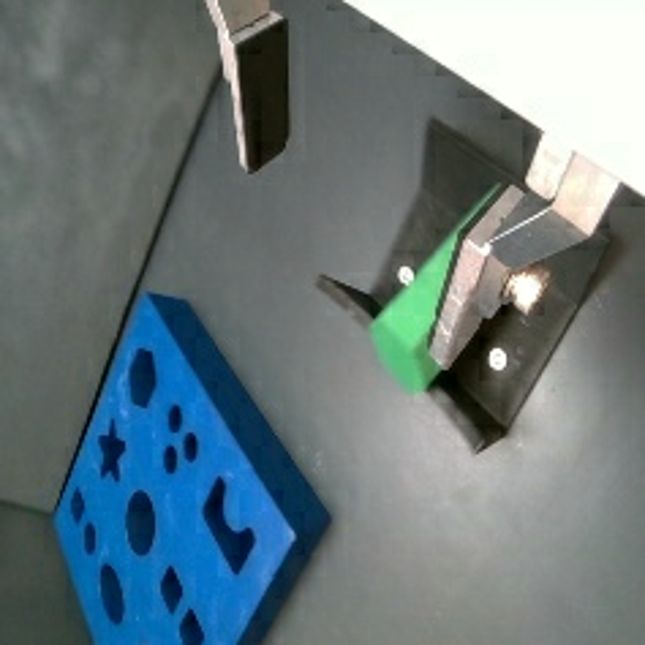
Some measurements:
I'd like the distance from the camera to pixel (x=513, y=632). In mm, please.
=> 263mm.
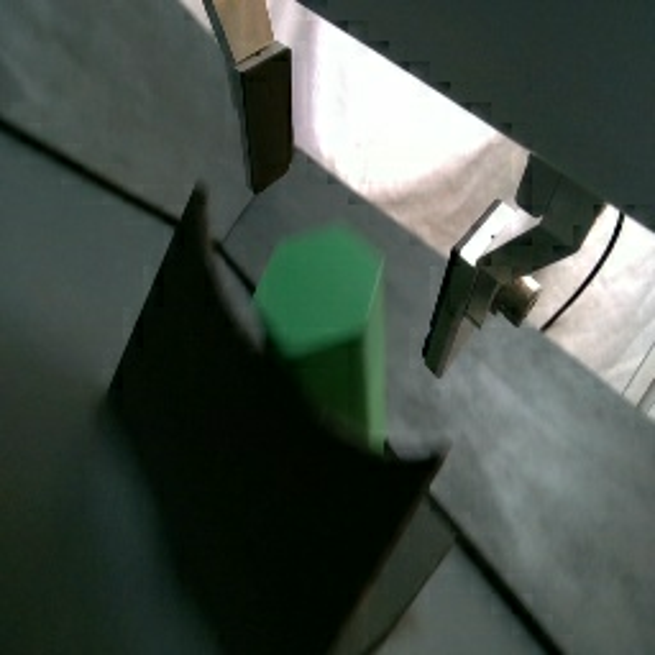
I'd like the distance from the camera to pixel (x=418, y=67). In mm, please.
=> 77mm.
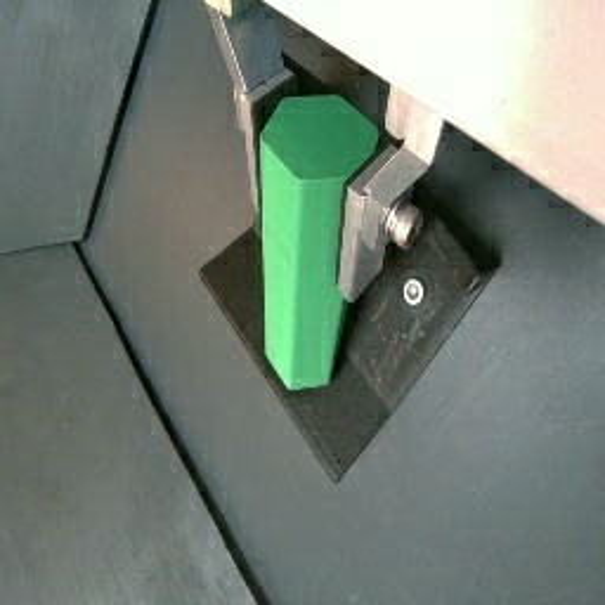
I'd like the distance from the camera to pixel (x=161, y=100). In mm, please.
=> 282mm.
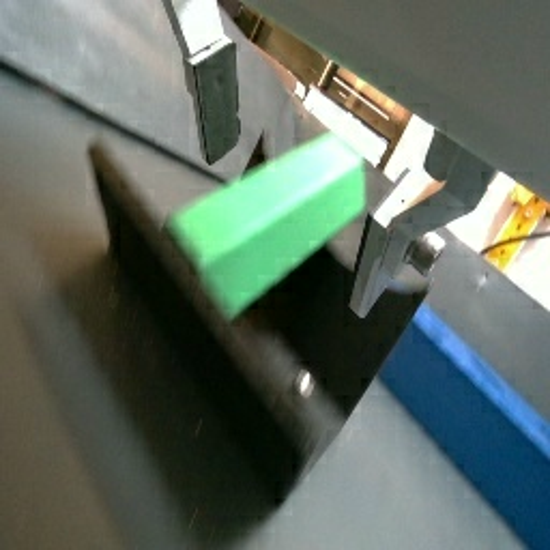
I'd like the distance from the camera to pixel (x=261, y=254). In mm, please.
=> 134mm.
